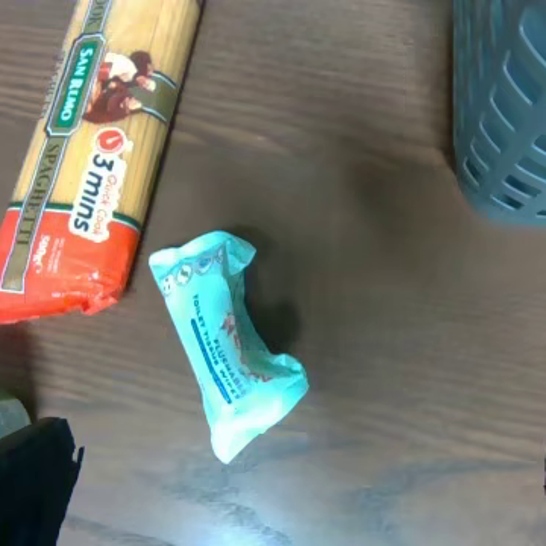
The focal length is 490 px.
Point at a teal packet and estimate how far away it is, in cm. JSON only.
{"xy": [254, 385], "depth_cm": 24.6}
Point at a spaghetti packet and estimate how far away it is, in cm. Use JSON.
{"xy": [65, 247], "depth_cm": 29.2}
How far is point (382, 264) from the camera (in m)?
0.322
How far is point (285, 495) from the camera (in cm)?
28.5
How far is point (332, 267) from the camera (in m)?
0.321
